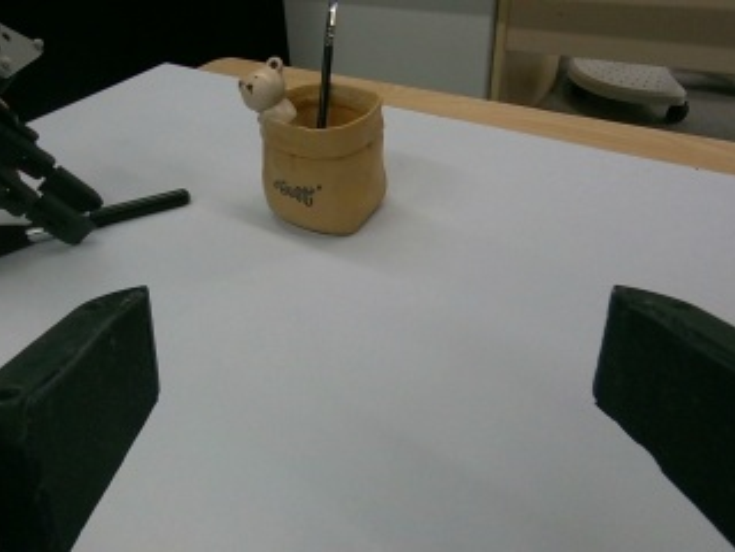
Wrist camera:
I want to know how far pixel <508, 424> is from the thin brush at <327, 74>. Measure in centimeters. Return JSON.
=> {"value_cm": 24.0}
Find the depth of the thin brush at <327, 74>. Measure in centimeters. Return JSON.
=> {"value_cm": 32.7}
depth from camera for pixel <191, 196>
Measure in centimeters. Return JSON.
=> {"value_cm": 38.4}
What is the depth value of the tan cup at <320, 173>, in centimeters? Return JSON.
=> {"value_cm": 30.0}
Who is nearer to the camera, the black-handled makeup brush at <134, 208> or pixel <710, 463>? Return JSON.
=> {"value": "pixel <710, 463>"}
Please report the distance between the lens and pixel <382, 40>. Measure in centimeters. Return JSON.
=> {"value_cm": 153.7}
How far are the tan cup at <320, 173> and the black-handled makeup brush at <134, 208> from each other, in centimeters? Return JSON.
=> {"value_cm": 15.9}
